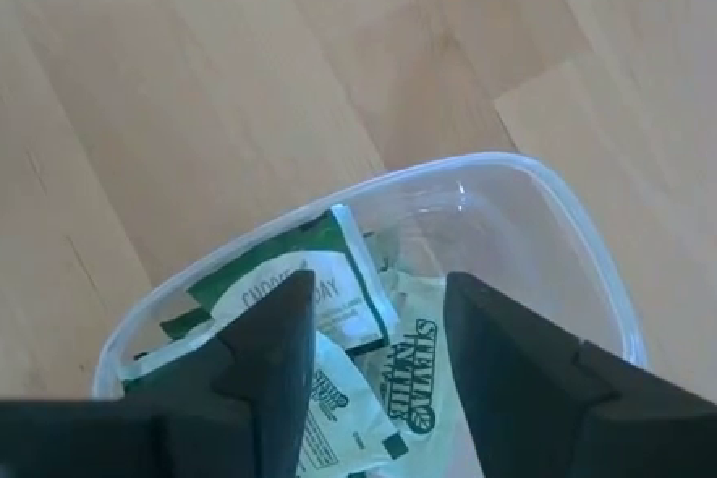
- the packet at pixel (322, 247) sideways distance from gripper: Left by 1.3 centimetres
- the packet at pixel (322, 247) ahead of fingertips along the tool axis: 4.1 centimetres
